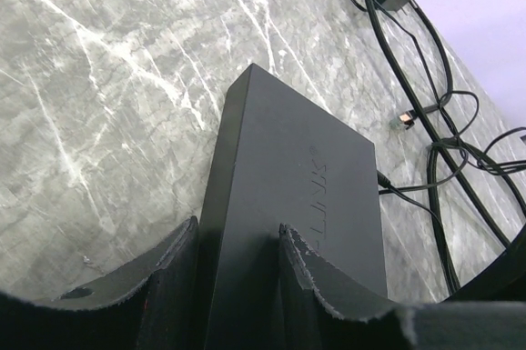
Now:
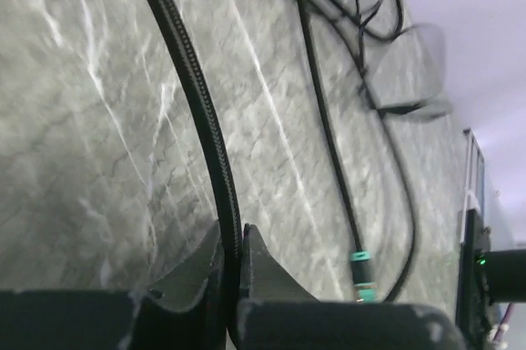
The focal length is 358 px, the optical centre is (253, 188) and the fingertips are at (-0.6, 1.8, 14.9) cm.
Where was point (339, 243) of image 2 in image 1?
[426, 256]
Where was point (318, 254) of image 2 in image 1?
[408, 267]
